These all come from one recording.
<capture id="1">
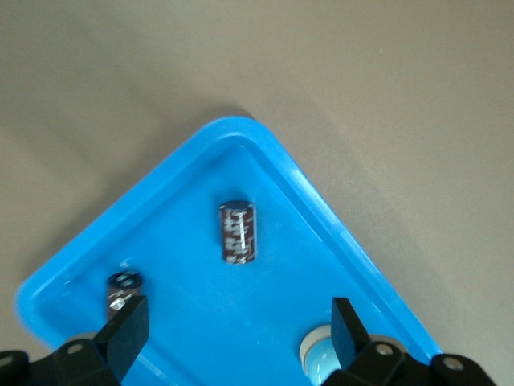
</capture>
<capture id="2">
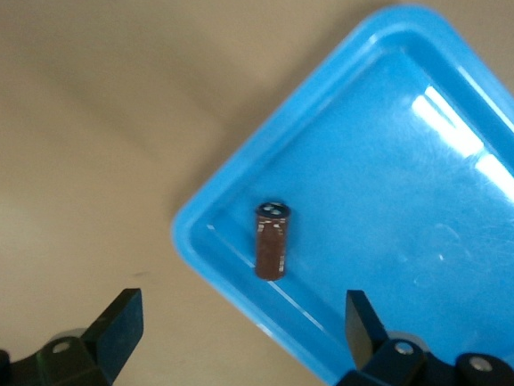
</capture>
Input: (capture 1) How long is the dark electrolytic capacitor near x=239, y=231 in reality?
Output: 5.3 cm
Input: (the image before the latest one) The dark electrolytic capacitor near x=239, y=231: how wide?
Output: 2.7 cm
